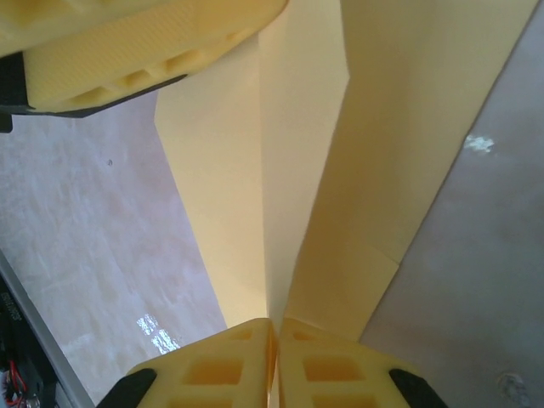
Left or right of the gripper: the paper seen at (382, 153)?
right
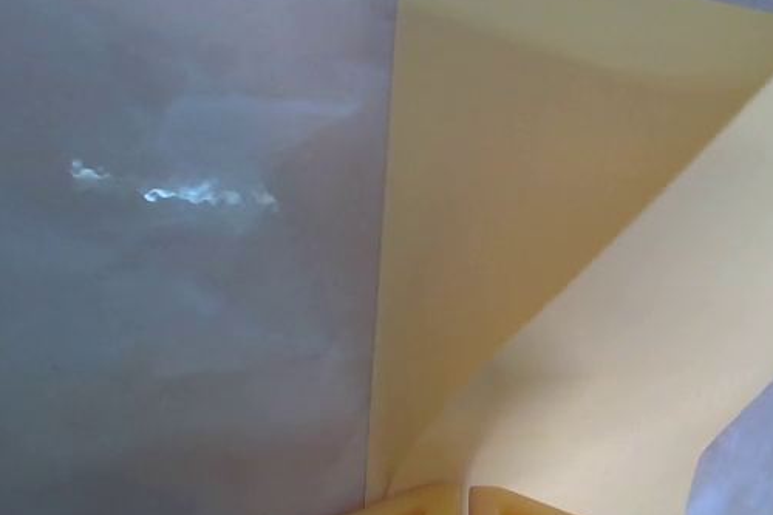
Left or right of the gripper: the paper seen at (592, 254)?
right
